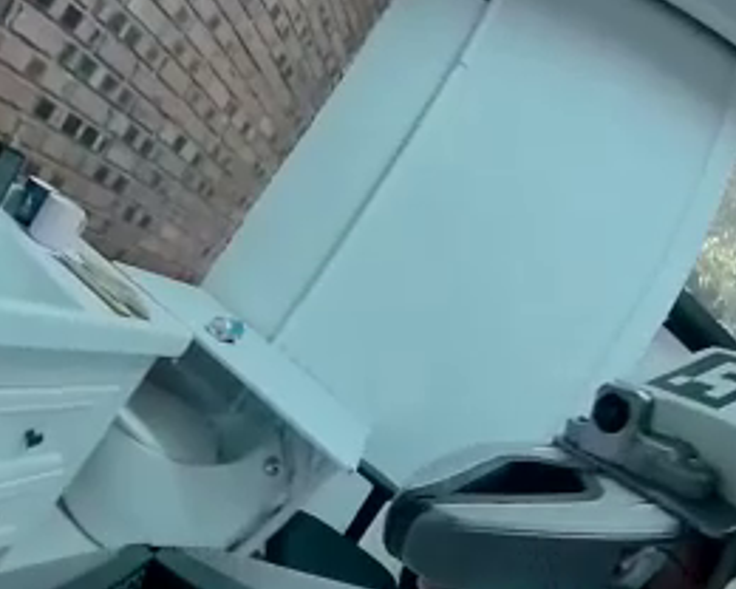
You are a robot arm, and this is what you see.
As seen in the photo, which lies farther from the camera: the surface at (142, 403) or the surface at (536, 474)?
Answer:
My answer is the surface at (142, 403).
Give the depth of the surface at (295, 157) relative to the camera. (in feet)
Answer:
Estimated at 5.4 feet.
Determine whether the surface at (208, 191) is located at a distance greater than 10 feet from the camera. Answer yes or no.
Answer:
no
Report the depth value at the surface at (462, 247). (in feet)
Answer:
About 5.0 feet.
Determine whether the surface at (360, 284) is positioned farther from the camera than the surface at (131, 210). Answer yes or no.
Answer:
yes
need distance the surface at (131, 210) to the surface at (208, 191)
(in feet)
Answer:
roughly 1.1 feet
